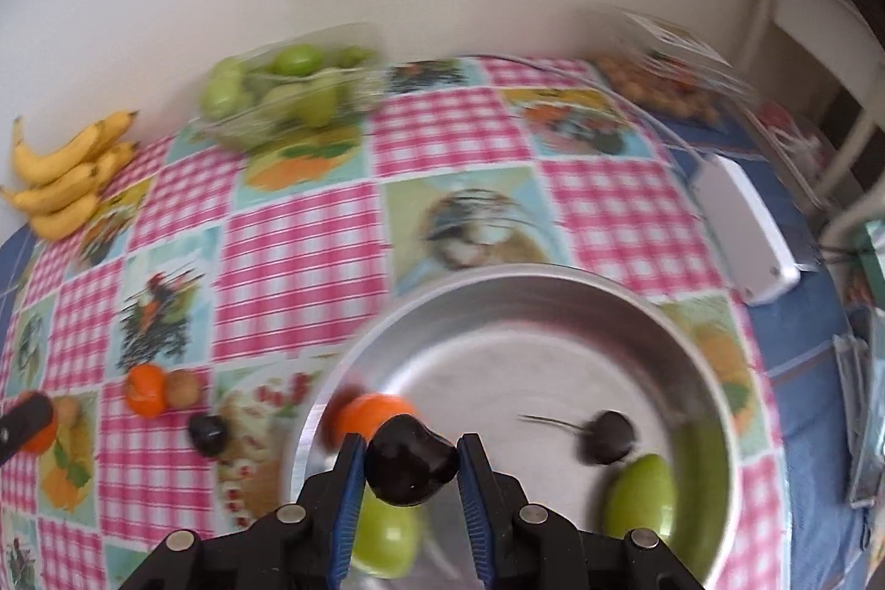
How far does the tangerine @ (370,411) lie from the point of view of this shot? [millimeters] Around 168 millimeters.
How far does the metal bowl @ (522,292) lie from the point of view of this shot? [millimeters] Around 191 millimeters.
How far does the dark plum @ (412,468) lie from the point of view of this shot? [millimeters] Around 108 millimeters.
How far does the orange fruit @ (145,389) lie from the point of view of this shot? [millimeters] Around 196 millimeters.
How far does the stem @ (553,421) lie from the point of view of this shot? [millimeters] Around 189 millimeters.
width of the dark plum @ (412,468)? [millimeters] Around 27 millimeters.
